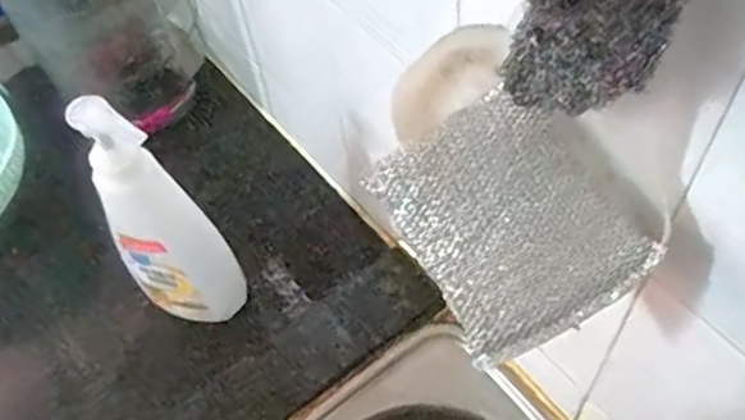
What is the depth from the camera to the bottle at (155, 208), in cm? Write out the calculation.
Opposite edges: (70, 101), (226, 320)
Physical size across the view ≈ 21.8 cm
Size in the image = √((226 - 70)² + (320 - 101)²) = 269 px
Focal length ≈ 760 px
Depth = focal length × physical size / size in the image = 760 × 21.8 / 269 = 61.6 cm
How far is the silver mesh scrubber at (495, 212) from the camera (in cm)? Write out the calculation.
Opposite edges: (447, 119), (579, 325)
Physical size across the view ≈ 11.4 cm
Size in the image = √((579 - 447)² + (325 - 119)²) = 245 px
Depth = focal length × physical size / size in the image = 760 × 11.4 / 245 = 35.4 cm
